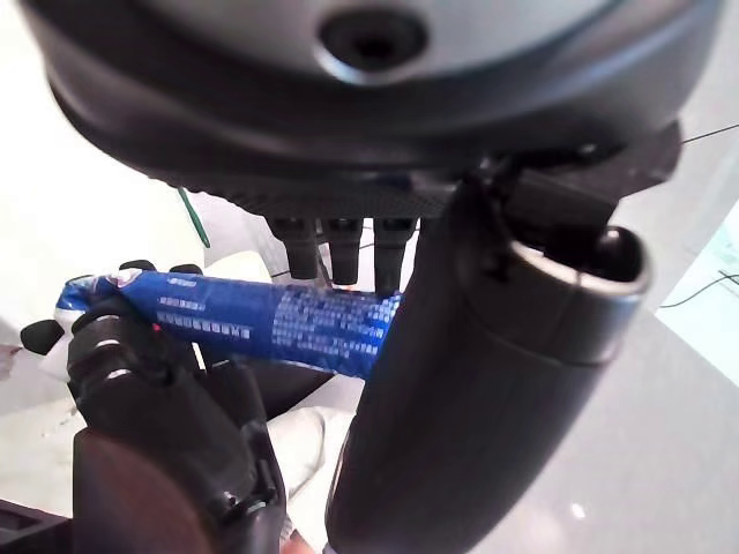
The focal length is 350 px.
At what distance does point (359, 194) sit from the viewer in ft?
0.219

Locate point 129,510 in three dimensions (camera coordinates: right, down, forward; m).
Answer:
(-0.082, 0.075, 0.118)

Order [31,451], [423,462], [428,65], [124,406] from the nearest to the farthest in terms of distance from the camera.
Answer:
[428,65], [423,462], [124,406], [31,451]

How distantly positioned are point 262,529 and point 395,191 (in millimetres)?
137

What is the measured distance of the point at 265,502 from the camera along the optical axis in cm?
13.5

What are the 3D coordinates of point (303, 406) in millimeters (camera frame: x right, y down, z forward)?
(-176, 300, 901)

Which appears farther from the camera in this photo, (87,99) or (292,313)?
(292,313)

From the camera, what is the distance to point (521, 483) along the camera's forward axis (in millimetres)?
70

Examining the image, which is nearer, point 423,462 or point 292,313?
point 423,462

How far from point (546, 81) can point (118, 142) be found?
6.9 centimetres

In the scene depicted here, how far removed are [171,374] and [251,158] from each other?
3.96 inches

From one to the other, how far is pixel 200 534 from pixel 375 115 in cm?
14.5

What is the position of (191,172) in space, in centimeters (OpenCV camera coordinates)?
(-3.2, -2.1, 6.1)

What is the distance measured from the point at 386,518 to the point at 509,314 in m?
0.060

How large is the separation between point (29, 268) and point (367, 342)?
27.0 cm

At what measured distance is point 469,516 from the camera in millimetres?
74

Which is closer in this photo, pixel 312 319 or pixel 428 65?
pixel 428 65

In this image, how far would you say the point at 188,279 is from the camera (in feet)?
0.440

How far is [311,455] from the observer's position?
837mm

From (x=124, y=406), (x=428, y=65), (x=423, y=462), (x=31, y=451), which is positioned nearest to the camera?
(x=428, y=65)

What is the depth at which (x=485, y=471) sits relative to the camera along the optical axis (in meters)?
0.068

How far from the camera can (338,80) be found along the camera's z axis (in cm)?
4.8

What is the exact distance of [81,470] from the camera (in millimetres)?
117
